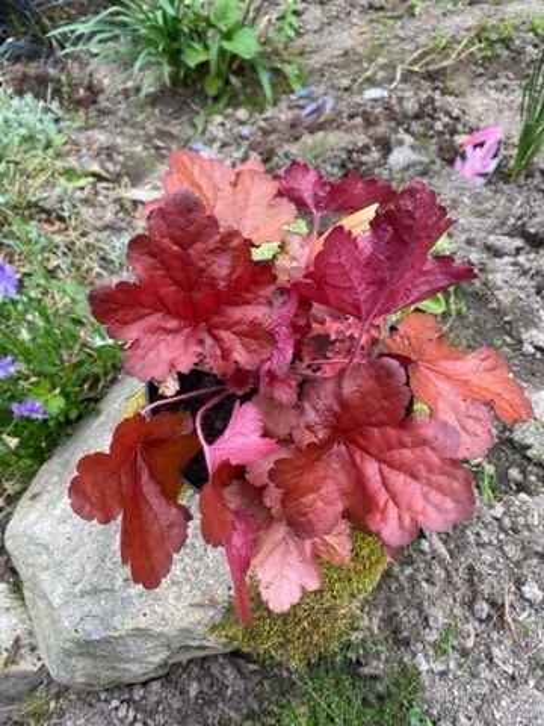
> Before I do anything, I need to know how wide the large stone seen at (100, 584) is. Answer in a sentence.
I'd estimate 18.4 cm.
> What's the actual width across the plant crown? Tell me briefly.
Best guess: 28.2 cm.
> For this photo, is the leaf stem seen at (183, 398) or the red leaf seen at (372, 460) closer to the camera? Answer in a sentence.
The red leaf is nearer the lens.
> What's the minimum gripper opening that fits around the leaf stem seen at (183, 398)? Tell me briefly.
Roughly 0.3 cm.
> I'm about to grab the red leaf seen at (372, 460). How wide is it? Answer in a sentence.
It measures about 11.4 cm.
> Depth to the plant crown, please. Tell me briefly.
Roughly 72.3 cm.
